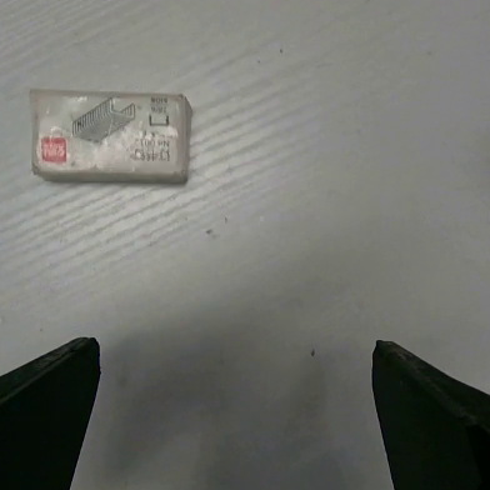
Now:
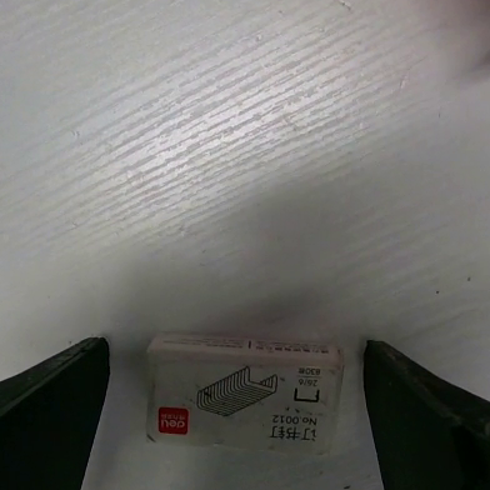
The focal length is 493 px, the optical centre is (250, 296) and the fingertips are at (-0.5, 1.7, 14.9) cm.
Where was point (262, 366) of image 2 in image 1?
[122, 96]
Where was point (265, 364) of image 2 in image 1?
[124, 95]
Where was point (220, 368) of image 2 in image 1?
[90, 100]
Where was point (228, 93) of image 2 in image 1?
out of view
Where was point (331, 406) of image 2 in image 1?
[180, 131]
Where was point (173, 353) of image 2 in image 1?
[50, 90]
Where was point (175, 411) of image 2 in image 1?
[55, 141]
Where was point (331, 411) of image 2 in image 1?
[180, 136]
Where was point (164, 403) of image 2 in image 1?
[45, 133]
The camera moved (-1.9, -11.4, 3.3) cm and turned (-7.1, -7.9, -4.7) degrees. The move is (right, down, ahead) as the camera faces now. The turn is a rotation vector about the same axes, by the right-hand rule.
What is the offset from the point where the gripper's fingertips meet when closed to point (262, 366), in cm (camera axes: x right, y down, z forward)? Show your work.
In image 1: (122, 96)
Lens distortion: small
Corrected for the turn = (122, 96) rotated by (7.1, 7.9, 4.7) degrees = (207, 19)
Shift in y = 19 - 366 = -347 px
Pixels from centre = 19 - 296 = -277 px
Depth = (focal length * move down - pixels from centre * move ahead) / shift = (493 * (-11.4) - (-277) * 3.3) / (-347) = (-5620.2 - (-914.1)) / (-347) = -4706.1 / (-347) = 13.6 cm
Right of the camera = (x - centre x) * depth / focal length = (262 - 250) * 13.6 / 493 = 0.3 cm
Down from the camera = (y - centre y) * depth / focal length = (366 - 296) * 13.6 / 493 = 1.9 cm
From the fingertips = (right, down, depth) - fingertips = (0.3, 1.9, 13.6) - (-0.5, 1.7, 14.9) = (0.8, 0.2, -1.3) cm
Between the fingers? yes
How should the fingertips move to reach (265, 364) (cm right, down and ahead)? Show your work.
In image 1: (124, 95)
Lens distortion: small
Corrected for the turn = (124, 95) rotated by (7.1, 7.9, 4.7) degrees = (209, 18)
Shift in y = 18 - 364 = -346 px
Pixels from centre = 18 - 296 = -278 px
Depth = (focal length * move down - pixels from centre * move ahead) / shift = (493 * (-11.4) - (-278) * 3.3) / (-346) = (-5620.2 - (-917.4)) / (-346) = -4702.8 / (-346) = 13.6 cm
Right of the camera = (x - centre x) * depth / focal length = (265 - 250) * 13.6 / 493 = 0.4 cm
Down from the camera = (y - centre y) * depth / focal length = (364 - 296) * 13.6 / 493 = 1.9 cm
From the fingertips = (right, down, depth) - fingertips = (0.4, 1.9, 13.6) - (-0.5, 1.7, 14.9) = (0.9, 0.2, -1.3) cm
Between the fingers? yes
